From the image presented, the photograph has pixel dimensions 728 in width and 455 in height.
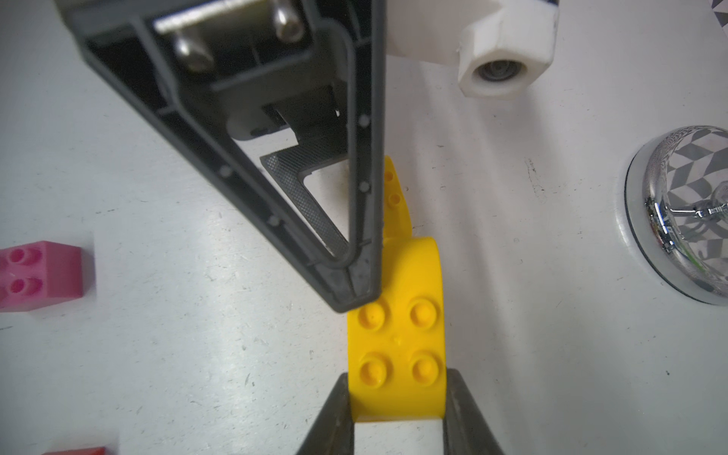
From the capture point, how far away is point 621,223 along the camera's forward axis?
0.222m

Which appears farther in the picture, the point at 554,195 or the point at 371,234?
the point at 554,195

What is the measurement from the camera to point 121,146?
185mm

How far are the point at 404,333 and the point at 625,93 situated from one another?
344 millimetres

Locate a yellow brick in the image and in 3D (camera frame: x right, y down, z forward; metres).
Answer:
[396,355], at (0.007, 0.036, 0.081)

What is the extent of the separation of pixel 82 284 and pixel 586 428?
0.353 m

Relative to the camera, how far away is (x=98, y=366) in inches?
6.12

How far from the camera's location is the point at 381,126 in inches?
2.62

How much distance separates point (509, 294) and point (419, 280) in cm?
14.3

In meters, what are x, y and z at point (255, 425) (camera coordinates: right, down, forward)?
(-0.075, 0.111, 0.158)

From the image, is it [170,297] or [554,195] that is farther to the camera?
[554,195]

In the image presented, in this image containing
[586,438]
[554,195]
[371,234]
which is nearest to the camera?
[371,234]

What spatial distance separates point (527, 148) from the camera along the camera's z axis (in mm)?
228

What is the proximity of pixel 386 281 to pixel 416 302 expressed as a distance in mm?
11

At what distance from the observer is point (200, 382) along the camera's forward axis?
160 mm

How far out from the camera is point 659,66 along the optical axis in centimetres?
27.6

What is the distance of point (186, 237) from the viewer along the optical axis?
0.582 feet

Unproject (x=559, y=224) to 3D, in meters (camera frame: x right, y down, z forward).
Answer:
(0.155, -0.008, 0.215)
